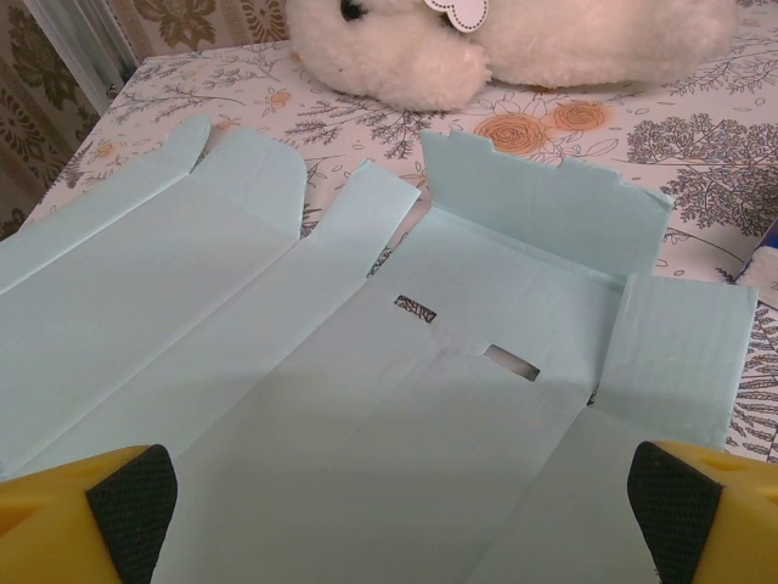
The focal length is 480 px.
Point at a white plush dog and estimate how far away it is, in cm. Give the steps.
Pixel: (395, 51)
Opposite edges: (299, 55), (716, 55)
Apparent size = 716 - 299 = 417 px
Physical size ≈ 22.0 cm
Distance from the camera = focal length * physical size / apparent size = 480 * 22.0 / 417 = 25.3 cm
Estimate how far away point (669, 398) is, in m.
0.13
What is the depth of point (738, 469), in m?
0.07
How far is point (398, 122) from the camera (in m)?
0.28
